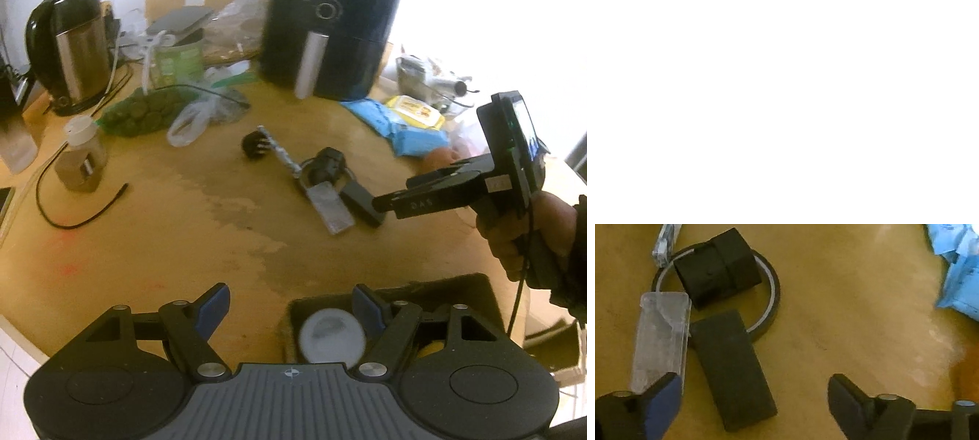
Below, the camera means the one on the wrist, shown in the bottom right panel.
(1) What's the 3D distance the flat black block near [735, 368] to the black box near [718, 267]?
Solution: 2.5 inches
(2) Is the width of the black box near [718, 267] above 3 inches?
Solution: Nope
